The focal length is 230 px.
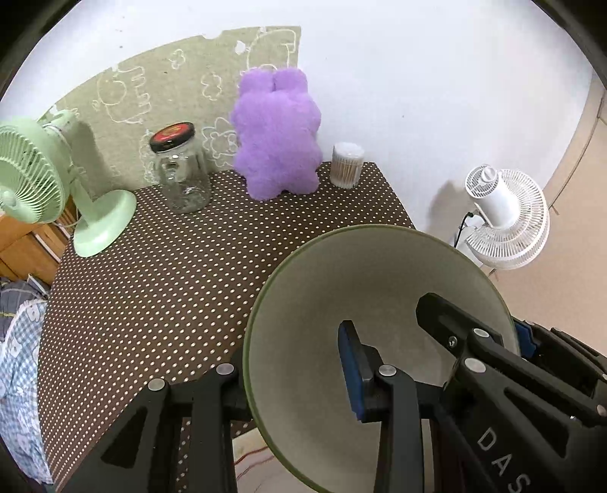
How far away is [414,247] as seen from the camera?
11.4 cm

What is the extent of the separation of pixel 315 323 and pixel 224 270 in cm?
21.4

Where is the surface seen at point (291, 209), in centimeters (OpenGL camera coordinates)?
(-2.2, 8.5, -36.2)

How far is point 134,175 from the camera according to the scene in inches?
14.61

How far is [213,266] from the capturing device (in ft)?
0.97

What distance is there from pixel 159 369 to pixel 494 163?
925mm

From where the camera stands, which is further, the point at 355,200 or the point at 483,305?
the point at 355,200

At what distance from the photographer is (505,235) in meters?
0.42

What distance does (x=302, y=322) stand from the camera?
0.345 ft

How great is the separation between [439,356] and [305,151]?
315mm

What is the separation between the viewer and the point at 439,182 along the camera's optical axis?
558 mm

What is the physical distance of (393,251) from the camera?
4.59 inches

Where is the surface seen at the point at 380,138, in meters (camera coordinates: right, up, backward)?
(0.159, 0.267, -0.429)

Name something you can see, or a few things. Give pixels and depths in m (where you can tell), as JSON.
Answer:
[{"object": "green desk fan", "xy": [46, 178]}, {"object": "dark lid", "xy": [172, 137], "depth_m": 0.241}, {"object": "brown polka-dot table", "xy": [182, 266], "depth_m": 0.294}, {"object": "purple plush toy", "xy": [276, 133], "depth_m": 0.296}, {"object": "cotton swab tub", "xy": [346, 165], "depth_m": 0.358}]

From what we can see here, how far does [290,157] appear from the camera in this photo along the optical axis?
31.8cm

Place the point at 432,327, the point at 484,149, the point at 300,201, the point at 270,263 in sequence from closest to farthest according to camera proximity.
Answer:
the point at 432,327
the point at 270,263
the point at 300,201
the point at 484,149

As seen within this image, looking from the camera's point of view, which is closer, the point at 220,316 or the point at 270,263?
the point at 220,316

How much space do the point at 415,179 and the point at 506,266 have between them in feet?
1.10
